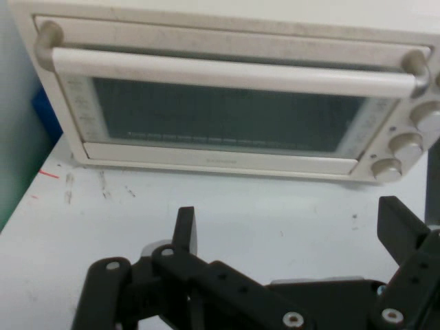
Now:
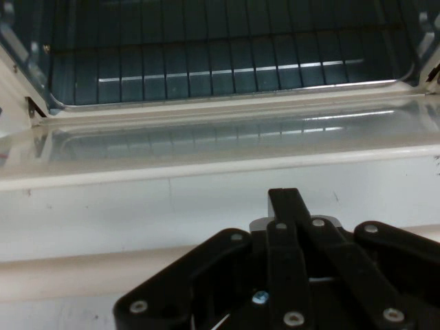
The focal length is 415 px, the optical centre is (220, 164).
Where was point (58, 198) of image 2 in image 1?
[89, 208]
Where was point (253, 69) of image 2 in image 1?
[238, 140]
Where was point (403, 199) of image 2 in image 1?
[328, 242]
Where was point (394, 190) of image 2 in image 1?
[322, 235]
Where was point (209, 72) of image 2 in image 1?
[207, 137]
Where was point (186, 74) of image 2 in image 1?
[192, 136]
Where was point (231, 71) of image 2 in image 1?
[223, 138]
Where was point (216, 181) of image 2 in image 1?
[202, 212]
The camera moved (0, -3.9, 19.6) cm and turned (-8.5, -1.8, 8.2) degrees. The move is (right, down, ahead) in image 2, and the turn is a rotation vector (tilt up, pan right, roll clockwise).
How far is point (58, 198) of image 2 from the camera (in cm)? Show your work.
Same point in image 1: (89, 208)
Lens distortion: small
Without the rotation = (89, 208) rotated by (8.5, 1.8, -8.2) degrees = (107, 163)
Disparity in x = 107 − 58 = 49 px
Pixels from centre = 107 − 220 = -113 px
Depth = (focal length × move right − pixels from centre × move ahead) / disparity = (415 × 0 − (-113) × 19.6) / 49 = (0 − (-2214.8)) / 49 = 2214.8 / 49 = 45.2 cm
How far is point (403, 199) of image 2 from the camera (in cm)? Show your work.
Same point in image 1: (328, 242)
Lens distortion: small
Without the rotation = (328, 242) rotated by (8.5, 1.8, -8.2) degrees = (346, 163)
Disparity in x = 346 − 403 = -57 px
Pixels from centre = 346 − 220 = 126 px
Depth = (focal length × move right − pixels from centre × move ahead) / disparity = (415 × 0 − 126 × 19.6) / (-57) = (0 − 2469.6) / (-57) = -2469.6 / (-57) = 43.3 cm
